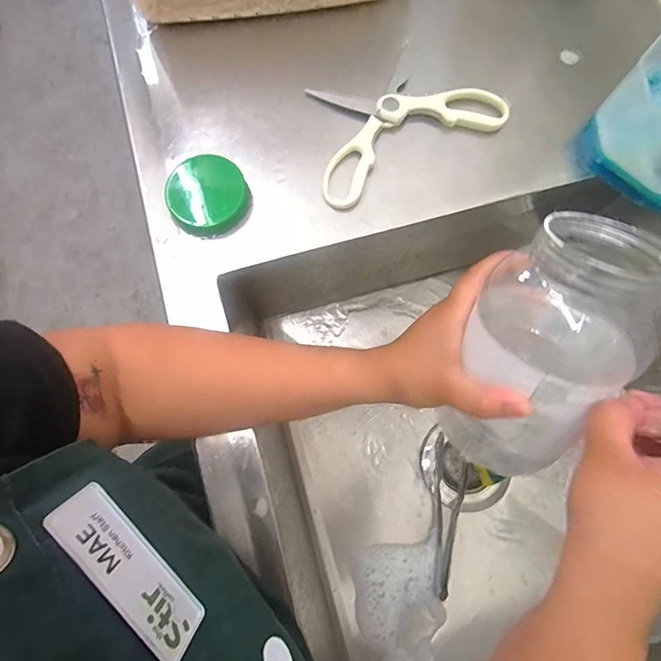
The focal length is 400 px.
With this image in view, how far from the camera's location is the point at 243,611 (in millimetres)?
188

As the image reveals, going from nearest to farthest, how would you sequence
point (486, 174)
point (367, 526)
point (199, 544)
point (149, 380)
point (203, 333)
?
point (199, 544), point (149, 380), point (203, 333), point (486, 174), point (367, 526)

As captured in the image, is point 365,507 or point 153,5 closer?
point 153,5

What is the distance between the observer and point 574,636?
0.626ft

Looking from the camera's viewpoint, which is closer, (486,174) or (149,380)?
(149,380)

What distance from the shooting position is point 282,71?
39.7 cm

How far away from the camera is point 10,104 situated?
53.48 inches

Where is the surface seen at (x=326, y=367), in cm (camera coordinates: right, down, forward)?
(-0.3, 2.7, 28.5)

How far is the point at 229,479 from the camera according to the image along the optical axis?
0.32m

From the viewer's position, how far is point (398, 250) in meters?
0.45

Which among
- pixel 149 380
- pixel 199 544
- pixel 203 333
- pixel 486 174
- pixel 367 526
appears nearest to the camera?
pixel 199 544

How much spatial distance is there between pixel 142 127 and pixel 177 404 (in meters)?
0.29

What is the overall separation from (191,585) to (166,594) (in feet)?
0.05

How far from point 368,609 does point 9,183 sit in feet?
5.58

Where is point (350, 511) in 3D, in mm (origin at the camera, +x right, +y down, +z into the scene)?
(25, 229, 509)

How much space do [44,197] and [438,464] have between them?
5.048 feet

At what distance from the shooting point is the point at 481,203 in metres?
0.37

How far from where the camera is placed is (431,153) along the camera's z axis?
379 mm

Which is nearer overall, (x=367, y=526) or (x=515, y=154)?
(x=515, y=154)

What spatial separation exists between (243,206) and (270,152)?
0.198ft

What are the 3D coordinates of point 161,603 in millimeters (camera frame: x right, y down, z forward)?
(-70, 114, 166)

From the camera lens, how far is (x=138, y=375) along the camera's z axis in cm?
25.1

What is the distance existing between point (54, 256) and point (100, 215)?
0.20 metres
